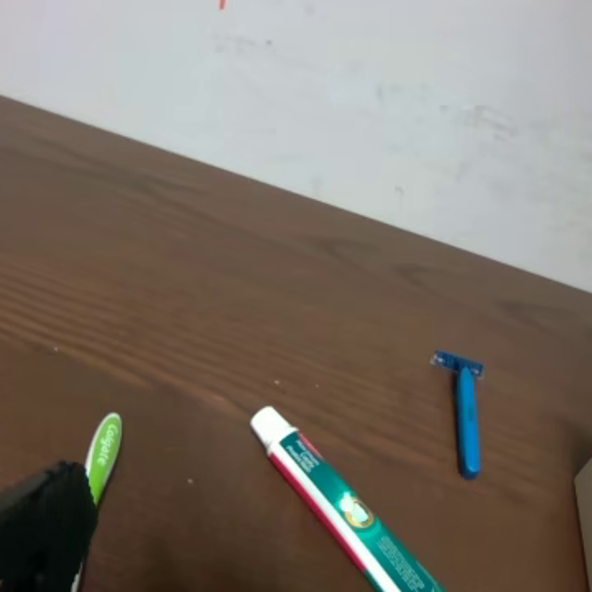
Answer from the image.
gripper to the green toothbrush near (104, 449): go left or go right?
Left.

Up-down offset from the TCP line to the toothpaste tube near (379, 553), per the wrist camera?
Down 14.9 centimeters.

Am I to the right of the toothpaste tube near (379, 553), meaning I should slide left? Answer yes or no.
No.

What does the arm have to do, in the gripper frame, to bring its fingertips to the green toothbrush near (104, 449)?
Left 11.2 centimeters, down 11.0 centimeters, forward 13.0 centimeters.

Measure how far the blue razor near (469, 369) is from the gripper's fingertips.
32.5 centimeters.

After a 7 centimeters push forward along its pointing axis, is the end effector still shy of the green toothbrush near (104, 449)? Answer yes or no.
Yes.

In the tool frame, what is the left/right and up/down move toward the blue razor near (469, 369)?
Right 10.2 centimeters, down 15.4 centimeters.

